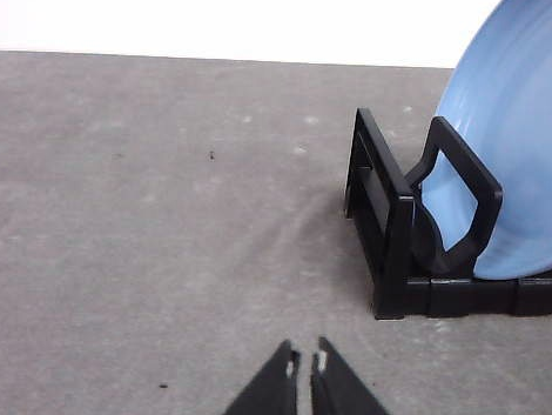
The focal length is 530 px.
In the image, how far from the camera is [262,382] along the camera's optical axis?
0.332ft

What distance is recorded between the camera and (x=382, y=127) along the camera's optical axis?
0.535 m

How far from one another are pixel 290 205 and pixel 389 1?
400mm

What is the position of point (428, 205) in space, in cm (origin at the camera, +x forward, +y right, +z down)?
(36.4, 10.5, -0.2)

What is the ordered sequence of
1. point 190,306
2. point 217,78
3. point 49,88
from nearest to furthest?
point 190,306, point 49,88, point 217,78

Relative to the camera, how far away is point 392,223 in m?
0.264

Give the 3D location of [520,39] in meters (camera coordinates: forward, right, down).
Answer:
(0.354, 0.164, -0.112)

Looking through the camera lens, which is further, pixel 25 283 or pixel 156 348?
pixel 25 283

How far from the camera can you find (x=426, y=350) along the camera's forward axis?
275 mm

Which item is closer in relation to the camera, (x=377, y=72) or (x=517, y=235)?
(x=517, y=235)

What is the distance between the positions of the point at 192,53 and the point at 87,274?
0.452 meters

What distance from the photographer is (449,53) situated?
70.9 cm

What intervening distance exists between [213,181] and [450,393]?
0.246 meters

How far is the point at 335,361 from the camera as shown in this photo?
0.110 m

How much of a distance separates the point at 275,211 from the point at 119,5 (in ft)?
1.391

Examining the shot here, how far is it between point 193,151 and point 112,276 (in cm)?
17.7

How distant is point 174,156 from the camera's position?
18.16 inches

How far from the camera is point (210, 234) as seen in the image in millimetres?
362

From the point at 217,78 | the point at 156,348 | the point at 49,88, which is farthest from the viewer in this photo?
the point at 217,78

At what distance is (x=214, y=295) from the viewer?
1.011 ft

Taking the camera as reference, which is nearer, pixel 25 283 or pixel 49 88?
pixel 25 283

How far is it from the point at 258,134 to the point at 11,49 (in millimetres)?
392

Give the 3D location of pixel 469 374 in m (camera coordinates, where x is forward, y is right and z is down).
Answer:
(0.262, 0.097, 0.084)
